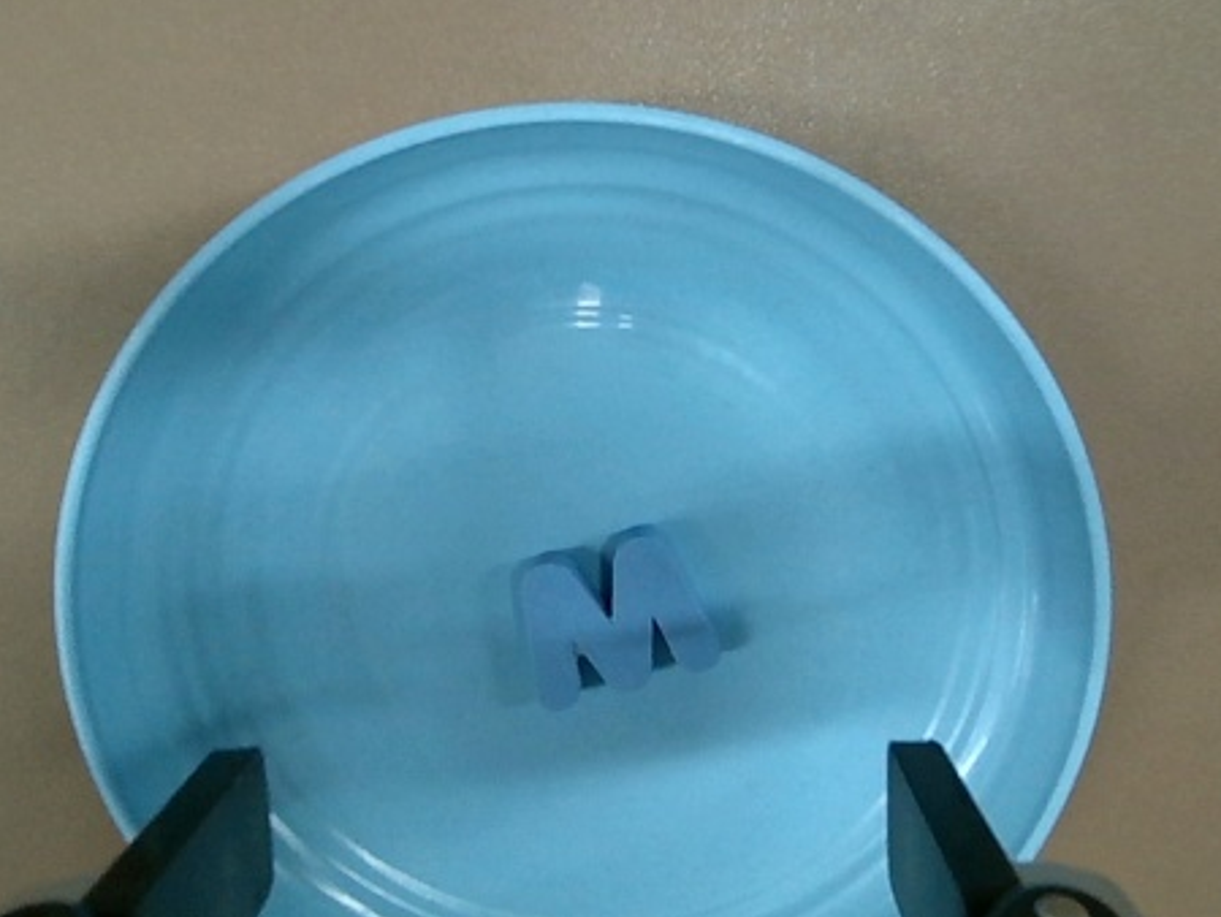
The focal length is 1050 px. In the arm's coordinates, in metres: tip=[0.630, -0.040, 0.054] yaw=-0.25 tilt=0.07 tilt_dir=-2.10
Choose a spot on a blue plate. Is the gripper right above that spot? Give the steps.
Blue plate: pixel (544, 392)
Spot straight below the gripper: (596, 635)
Gap right in the picture ~ -0.009 m
Gap up in the picture ~ 0.048 m
Picture right, in the arm's axes = (cos(yaw), sin(yaw)) = (cos(-0.25), sin(-0.25)) = (0.969, -0.247)
Picture up, in the arm's axes = (-sin(yaw), cos(yaw)) = (0.247, 0.969)
Move = gap right * picture right + gap up * picture up = -0.009 * (0.969, -0.247) + 0.048 * (0.247, 0.969) = (0.003, 0.049) m
Target = tip + move = (0.630, -0.040) + (0.003, 0.049) = (0.633, 0.009) m
Length of the move = sqrt(0.003**2 + 0.049**2) = 0.049 m
Lined up (within 0.02 m)? 0.049 >= 0.02, so no
